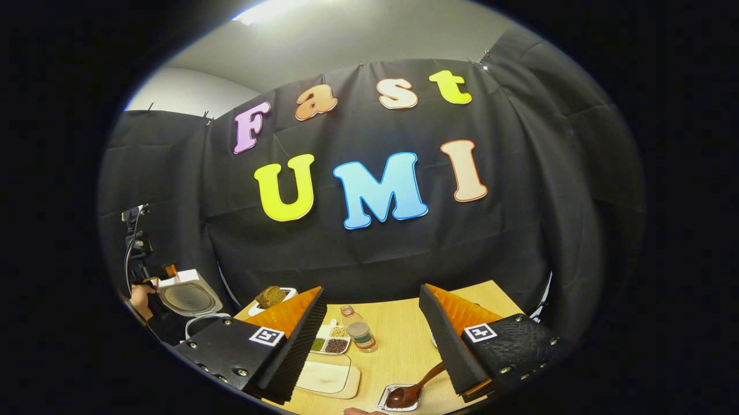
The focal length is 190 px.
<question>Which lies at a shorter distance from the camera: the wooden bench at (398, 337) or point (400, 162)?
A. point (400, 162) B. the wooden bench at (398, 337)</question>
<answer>B</answer>
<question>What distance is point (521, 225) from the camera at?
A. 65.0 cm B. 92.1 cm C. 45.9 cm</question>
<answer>A</answer>
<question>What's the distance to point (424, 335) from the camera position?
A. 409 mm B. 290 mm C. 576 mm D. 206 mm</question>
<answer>A</answer>
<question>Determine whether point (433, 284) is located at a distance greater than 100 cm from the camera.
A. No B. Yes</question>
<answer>A</answer>
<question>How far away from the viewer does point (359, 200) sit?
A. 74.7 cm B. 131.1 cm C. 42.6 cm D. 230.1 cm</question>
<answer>A</answer>
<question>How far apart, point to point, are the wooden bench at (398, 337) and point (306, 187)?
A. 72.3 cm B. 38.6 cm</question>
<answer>A</answer>
